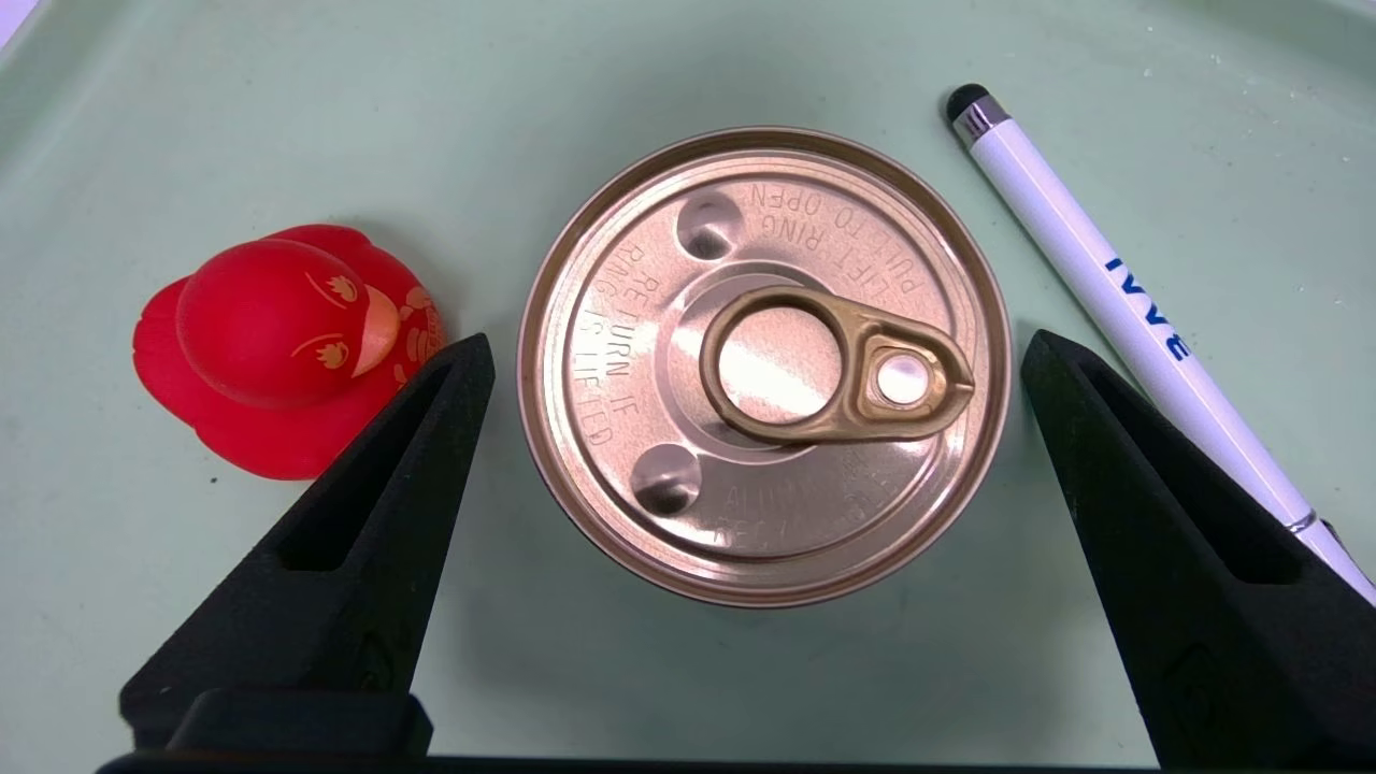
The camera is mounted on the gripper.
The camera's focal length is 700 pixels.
Input: please estimate depth for the white pen
Output: About 0.124 m
Input: Judging by the image, how wide do you think the small tin can is?
Output: About 0.070 m
Input: If you measured the gold pull-tab lid with a tape, what would you get along its longest side?
Output: About 0.036 m
Input: What would you say the width of the gold pull-tab lid is?
Output: About 0.020 m
